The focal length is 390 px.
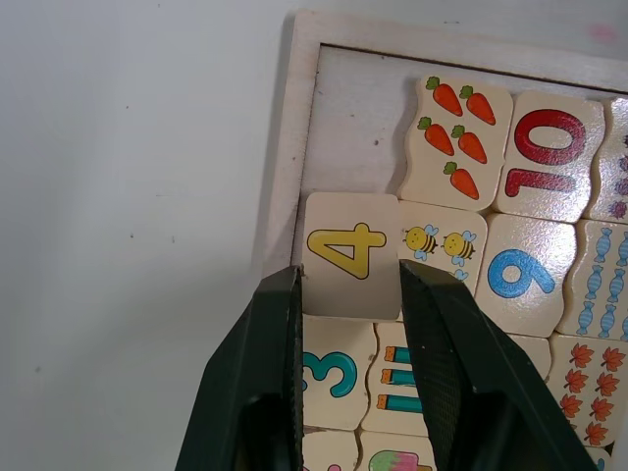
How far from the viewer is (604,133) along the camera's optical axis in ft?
0.37

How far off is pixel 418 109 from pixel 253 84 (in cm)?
4.7

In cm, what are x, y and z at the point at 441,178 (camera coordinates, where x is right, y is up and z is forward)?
(3.8, 1.6, 11.1)

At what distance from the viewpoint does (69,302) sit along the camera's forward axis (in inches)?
4.62

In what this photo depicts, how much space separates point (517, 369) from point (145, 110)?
111 mm

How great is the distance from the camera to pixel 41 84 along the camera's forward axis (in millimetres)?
110

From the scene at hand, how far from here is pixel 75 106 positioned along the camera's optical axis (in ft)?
0.36

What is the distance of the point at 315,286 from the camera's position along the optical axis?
0.10m

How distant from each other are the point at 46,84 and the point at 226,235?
0.07m

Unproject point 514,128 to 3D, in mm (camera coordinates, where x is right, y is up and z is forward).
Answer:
(59, 30, 110)

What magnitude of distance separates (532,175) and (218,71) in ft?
0.31

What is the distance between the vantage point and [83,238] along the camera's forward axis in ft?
0.38

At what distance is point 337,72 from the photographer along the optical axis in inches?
4.35

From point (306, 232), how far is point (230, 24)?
6.3cm

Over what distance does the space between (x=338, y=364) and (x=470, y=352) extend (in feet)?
0.19

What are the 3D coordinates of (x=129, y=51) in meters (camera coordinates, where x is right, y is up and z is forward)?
(-0.051, 0.052, 0.109)

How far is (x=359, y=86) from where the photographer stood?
11.1 cm

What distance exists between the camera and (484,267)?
114mm
